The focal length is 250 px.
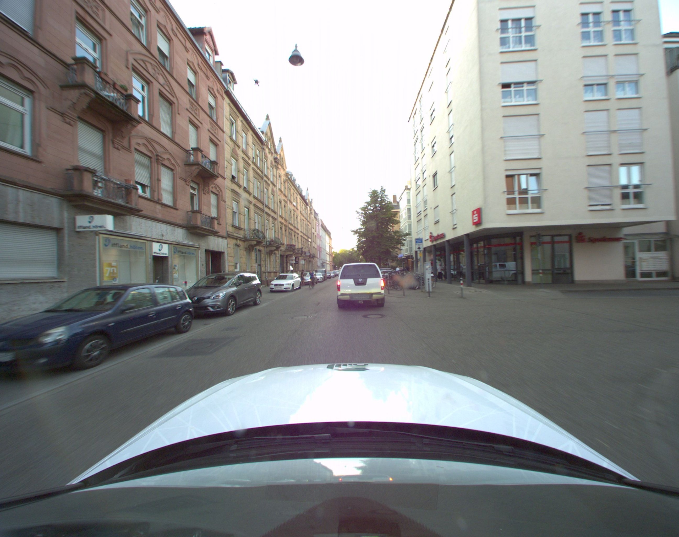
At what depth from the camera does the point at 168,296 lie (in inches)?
264

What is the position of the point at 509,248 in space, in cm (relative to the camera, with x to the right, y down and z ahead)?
(1029, -111, 1585)

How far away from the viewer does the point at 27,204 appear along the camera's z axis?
24.1 feet

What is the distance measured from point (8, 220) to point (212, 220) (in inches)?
367

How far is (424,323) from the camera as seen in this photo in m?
6.73

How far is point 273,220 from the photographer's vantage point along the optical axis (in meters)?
31.0

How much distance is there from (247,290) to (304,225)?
41206 millimetres

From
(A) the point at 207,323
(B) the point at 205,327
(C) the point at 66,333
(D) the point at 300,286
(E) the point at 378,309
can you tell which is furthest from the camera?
(D) the point at 300,286

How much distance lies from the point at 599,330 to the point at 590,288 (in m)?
10.5

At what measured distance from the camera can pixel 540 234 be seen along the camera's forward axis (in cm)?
1324

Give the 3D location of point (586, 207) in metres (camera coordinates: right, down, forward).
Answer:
(12.23, -2.95, 12.83)

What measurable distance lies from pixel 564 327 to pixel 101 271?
14.7 m

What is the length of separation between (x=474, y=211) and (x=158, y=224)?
16.2 meters

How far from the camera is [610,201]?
42.1 feet

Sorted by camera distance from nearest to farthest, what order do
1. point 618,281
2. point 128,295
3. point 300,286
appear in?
1. point 128,295
2. point 618,281
3. point 300,286

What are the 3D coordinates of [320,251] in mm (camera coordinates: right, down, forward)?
(-6858, -4342, 73913)

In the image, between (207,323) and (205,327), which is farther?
(207,323)

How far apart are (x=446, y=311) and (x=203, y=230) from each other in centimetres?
1385

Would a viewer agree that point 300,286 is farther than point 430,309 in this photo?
Yes

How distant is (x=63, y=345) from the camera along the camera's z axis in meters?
4.16

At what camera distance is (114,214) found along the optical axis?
32.0 ft

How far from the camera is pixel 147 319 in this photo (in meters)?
5.73

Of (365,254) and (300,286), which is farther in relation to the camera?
(365,254)
